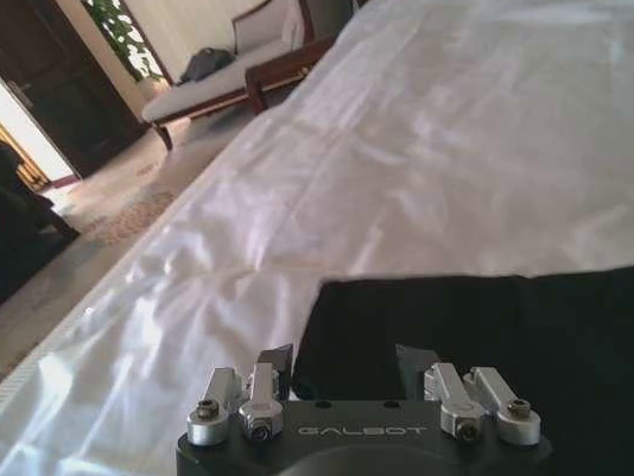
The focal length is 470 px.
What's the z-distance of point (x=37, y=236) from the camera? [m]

The depth is 3.17 m.

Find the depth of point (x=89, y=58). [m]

I'd estimate 4.58 m.

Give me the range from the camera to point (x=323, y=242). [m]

Depth: 0.47 m.

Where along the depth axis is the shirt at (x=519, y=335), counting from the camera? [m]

Roughly 0.30 m from the viewpoint.

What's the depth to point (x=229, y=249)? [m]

About 0.55 m.

